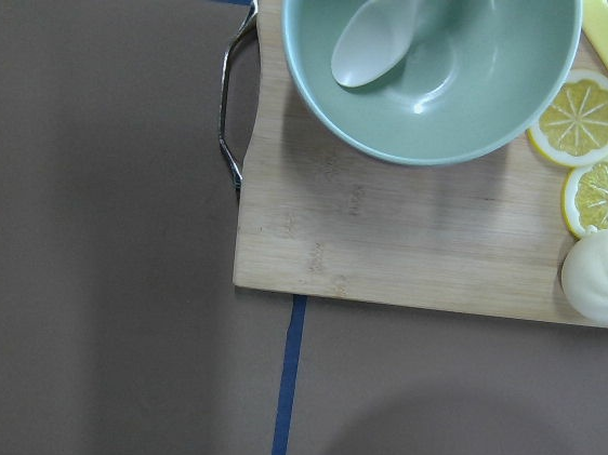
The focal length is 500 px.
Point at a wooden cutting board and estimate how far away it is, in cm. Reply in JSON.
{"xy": [470, 238], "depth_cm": 31.5}
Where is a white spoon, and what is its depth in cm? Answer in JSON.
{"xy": [375, 38], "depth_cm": 26.8}
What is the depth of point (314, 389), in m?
0.335
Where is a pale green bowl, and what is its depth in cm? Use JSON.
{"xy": [486, 64], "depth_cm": 26.9}
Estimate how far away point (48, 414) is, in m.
0.336
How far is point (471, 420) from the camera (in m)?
0.337
